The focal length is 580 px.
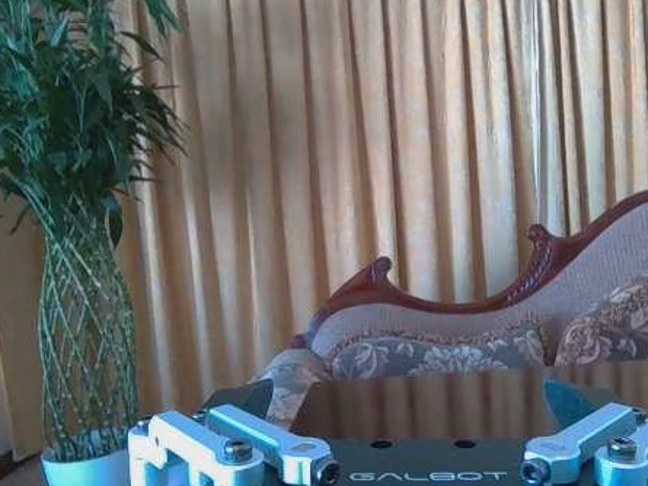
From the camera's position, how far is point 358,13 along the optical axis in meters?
2.53

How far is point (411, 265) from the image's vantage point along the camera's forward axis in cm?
256.1

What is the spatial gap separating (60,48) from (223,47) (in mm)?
890

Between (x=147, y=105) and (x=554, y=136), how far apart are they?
166.6 cm

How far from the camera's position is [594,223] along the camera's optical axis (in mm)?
1963

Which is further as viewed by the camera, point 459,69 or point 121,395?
point 459,69

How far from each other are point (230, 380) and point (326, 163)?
1.06m

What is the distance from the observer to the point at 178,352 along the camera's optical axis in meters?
2.68

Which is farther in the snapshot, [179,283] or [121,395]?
[179,283]

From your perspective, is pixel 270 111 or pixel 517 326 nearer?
pixel 517 326

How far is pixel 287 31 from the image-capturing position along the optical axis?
2571 mm

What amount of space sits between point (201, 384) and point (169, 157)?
102.7 cm

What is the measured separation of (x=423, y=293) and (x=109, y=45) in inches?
61.44

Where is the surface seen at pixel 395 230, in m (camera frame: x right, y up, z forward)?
(0.323, 0.055, 2.561)

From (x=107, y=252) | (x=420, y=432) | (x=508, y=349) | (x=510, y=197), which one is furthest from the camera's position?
(x=510, y=197)

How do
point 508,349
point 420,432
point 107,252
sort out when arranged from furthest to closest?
point 107,252, point 508,349, point 420,432

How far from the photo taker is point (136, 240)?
2.69 meters

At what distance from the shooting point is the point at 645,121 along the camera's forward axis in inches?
96.03

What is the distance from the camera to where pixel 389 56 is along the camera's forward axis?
252.4 cm

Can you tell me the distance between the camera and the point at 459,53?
2.48 m

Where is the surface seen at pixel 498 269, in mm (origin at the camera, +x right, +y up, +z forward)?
(786, -121, 2513)

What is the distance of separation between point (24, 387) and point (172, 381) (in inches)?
27.29

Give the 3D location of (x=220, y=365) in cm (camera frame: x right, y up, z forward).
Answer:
(-46.8, -56.6, 267.3)
